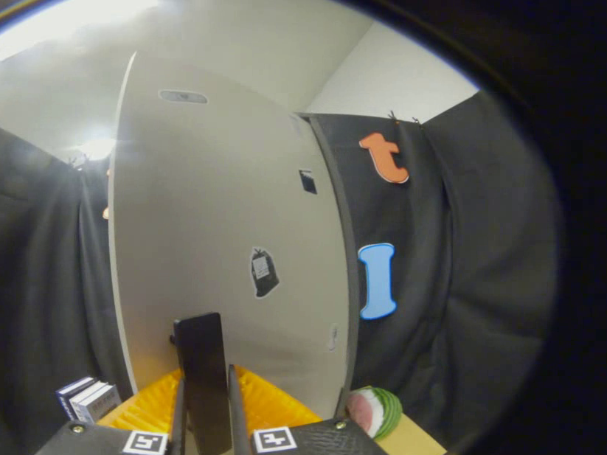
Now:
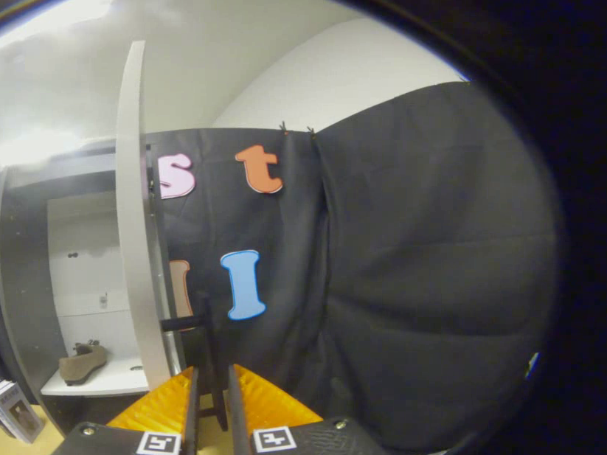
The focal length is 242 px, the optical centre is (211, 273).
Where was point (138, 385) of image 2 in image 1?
hidden
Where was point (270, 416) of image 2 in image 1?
on the gripper
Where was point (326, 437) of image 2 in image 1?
on the gripper
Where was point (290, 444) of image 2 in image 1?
on the gripper
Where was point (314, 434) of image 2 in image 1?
on the gripper
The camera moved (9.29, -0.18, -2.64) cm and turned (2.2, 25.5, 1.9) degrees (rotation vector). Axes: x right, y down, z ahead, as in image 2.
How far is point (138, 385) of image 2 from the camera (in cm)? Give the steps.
In image 1: hidden, so can't triangulate
Depth by eye ≈ 46.3 cm
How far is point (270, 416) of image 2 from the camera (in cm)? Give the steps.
In image 1: it moves with the camera, so can't triangulate
Depth by eye ≈ 8.4 cm
